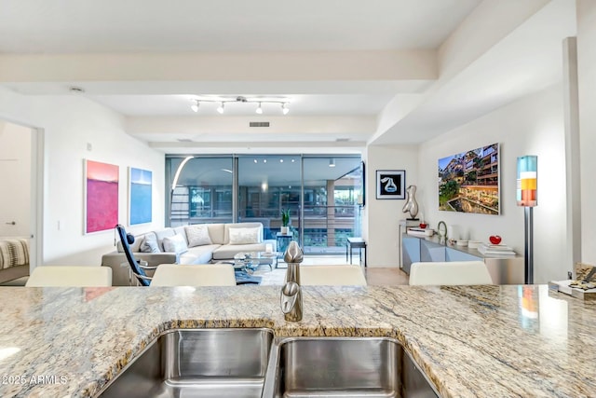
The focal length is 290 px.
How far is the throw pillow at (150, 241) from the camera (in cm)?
430.9
